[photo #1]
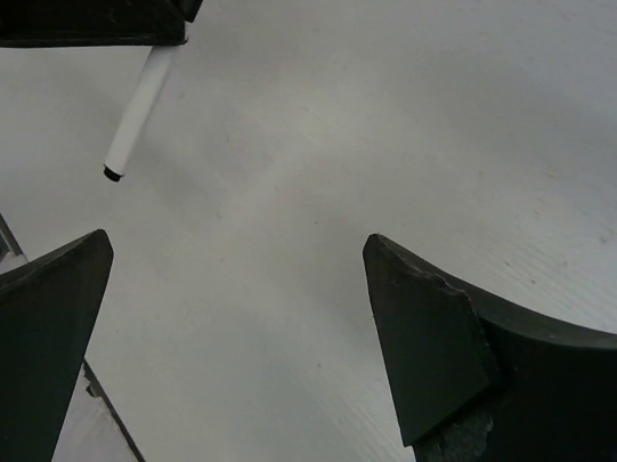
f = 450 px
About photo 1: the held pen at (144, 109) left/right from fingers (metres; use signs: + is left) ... +0.049
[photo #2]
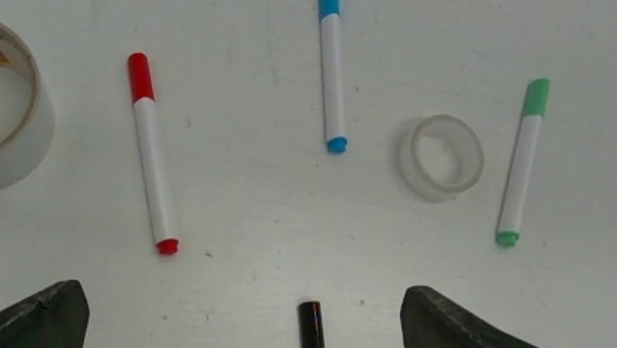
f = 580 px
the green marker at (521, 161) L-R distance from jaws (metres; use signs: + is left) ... -0.175
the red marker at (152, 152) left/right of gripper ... left
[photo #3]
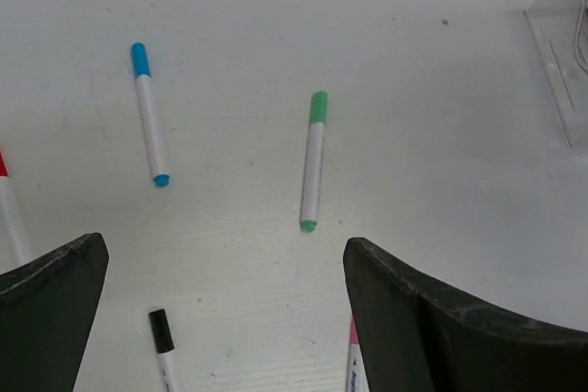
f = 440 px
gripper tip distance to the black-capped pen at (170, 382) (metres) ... 0.203
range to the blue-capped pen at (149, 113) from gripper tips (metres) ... 0.226
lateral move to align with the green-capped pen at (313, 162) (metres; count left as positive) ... -0.067
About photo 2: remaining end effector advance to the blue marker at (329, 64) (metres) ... 0.234
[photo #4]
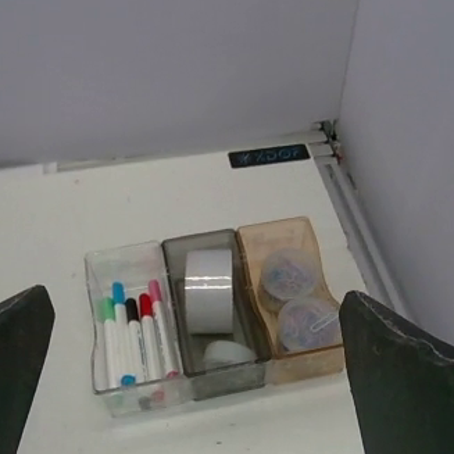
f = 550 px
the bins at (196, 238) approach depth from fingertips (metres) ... 0.290
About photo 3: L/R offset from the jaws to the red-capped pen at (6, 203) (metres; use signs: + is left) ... +0.166
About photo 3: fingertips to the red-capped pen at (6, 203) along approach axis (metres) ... 0.115
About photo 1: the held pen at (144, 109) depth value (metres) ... 0.218
